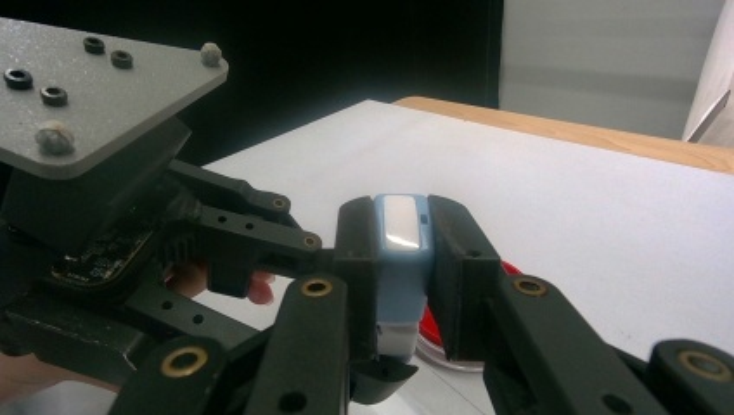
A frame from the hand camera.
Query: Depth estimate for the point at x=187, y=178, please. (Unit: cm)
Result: 14.1cm.
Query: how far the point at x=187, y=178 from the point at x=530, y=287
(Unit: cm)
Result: 12.4cm.
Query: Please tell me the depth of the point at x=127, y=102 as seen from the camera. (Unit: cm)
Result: 8.3cm.
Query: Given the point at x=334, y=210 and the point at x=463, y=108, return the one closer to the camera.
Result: The point at x=334, y=210.
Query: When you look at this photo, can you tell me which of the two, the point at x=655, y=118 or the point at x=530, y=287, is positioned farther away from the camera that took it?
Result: The point at x=655, y=118.
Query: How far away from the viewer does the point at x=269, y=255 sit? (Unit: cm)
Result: 14.7cm.
